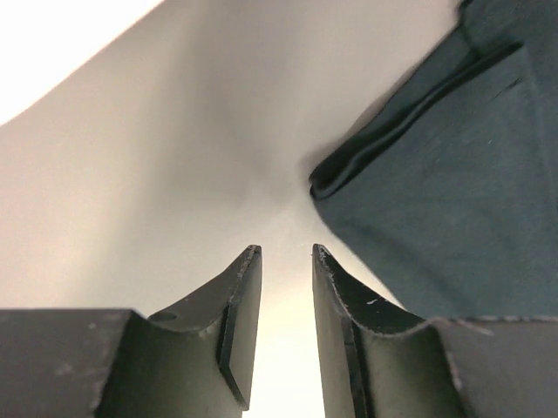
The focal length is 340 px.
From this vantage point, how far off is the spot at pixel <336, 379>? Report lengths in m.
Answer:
Around 0.075 meters.
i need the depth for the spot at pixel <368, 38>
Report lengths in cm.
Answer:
15.3 centimeters, roughly.
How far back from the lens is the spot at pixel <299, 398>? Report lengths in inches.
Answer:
Maybe 9.0 inches.
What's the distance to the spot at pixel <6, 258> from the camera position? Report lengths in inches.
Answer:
It's roughly 6.6 inches from the lens.
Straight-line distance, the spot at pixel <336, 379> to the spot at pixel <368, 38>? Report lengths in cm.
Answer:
Just about 14.1 centimeters.
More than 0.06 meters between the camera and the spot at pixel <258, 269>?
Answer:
yes
